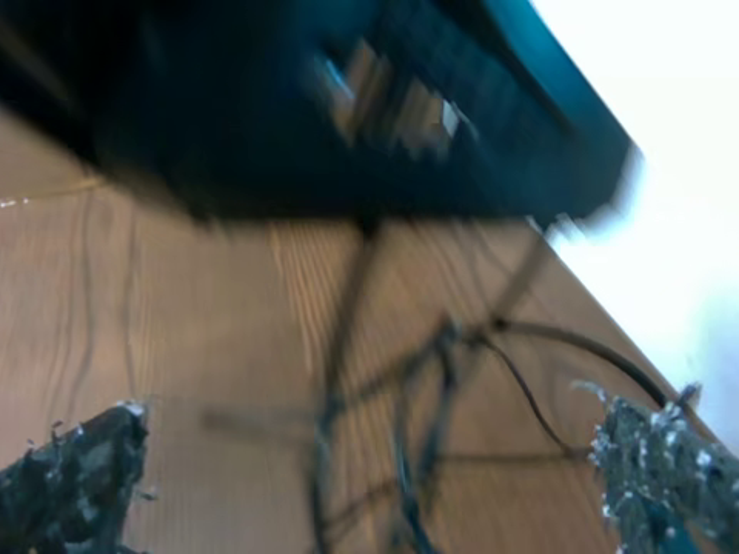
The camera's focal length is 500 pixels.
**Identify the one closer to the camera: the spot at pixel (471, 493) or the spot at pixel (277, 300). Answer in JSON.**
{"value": "spot at pixel (471, 493)"}

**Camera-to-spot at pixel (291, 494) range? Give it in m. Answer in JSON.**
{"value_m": 0.449}

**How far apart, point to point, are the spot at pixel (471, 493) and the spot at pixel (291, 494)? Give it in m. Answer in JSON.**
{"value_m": 0.162}

